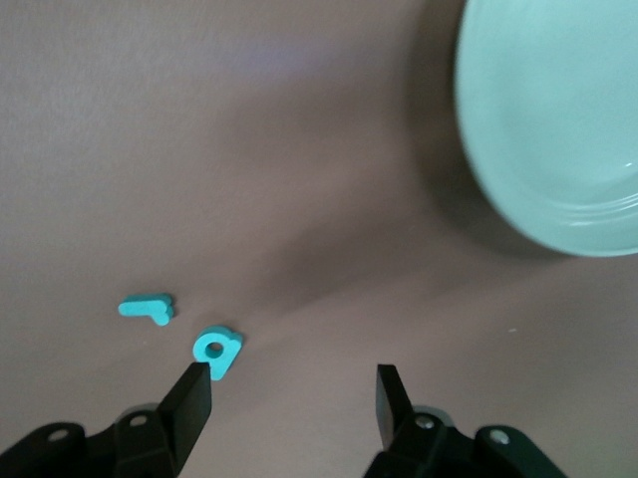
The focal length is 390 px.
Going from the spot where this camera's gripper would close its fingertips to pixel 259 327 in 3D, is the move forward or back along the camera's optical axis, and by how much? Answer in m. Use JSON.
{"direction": "forward", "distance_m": 0.064}

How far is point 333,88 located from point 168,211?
4.05 inches

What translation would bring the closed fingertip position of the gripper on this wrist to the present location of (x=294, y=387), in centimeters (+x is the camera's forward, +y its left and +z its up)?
(8.4, 0.7, -3.5)

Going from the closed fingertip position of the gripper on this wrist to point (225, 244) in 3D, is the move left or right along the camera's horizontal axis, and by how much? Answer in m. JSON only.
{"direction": "left", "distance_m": 0.041}

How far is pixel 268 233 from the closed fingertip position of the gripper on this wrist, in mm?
79

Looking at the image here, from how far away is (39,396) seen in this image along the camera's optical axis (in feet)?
0.75

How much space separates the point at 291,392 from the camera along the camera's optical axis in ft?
0.82

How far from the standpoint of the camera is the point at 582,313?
25.1 centimetres

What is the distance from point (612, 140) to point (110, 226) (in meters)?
0.27

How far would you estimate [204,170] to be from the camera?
192 millimetres

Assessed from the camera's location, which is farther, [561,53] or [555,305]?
[555,305]

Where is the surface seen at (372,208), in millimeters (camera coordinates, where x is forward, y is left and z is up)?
(208, -27, 17)

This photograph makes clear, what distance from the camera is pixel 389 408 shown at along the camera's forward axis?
124 millimetres

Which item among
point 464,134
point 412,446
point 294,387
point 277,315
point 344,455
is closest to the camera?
point 412,446

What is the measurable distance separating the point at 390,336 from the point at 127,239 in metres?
0.16

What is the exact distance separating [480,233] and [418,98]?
8.5 centimetres

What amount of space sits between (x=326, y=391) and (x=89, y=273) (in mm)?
159

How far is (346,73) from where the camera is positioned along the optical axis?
7.17 inches

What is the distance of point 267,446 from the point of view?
0.27m

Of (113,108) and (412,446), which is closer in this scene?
(412,446)

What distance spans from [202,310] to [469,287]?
0.16 meters

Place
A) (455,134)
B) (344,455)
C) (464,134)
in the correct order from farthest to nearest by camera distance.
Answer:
1. (344,455)
2. (455,134)
3. (464,134)

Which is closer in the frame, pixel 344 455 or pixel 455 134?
pixel 455 134

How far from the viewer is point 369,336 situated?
239 mm

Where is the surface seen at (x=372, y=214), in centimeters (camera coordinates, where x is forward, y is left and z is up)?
(20.9, -2.8, 1.4)

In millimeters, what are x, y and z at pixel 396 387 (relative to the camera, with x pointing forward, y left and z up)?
(133, -26, -51)

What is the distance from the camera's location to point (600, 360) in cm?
26.8
